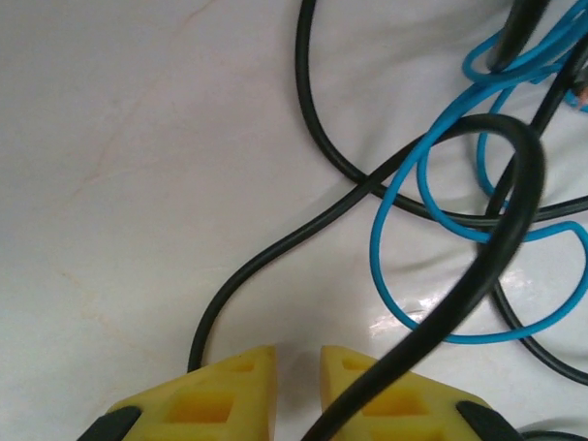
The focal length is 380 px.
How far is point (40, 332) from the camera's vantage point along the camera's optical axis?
0.09 m

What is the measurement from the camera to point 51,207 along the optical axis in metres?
0.09

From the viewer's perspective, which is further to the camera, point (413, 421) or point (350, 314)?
point (350, 314)

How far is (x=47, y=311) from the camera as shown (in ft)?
0.30

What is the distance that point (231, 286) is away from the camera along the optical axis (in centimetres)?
9.2

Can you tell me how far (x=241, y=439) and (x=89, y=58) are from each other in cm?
8.2

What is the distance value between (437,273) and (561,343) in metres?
0.04

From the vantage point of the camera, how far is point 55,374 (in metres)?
0.09

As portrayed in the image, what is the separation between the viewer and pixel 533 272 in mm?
101

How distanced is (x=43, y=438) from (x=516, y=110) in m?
0.15

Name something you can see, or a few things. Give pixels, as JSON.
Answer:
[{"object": "black strand", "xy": [519, 200]}]

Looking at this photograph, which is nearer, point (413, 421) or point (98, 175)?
point (413, 421)

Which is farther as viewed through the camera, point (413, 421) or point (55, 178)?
point (55, 178)

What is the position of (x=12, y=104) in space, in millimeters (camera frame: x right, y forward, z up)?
(-63, 83, 26)

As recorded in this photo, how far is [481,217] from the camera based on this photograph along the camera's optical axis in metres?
0.09

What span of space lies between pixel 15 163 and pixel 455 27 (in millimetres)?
106

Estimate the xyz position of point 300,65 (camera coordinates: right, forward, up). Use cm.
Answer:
(0.1, 8.4, 3.4)

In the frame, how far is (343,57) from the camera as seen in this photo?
0.09m
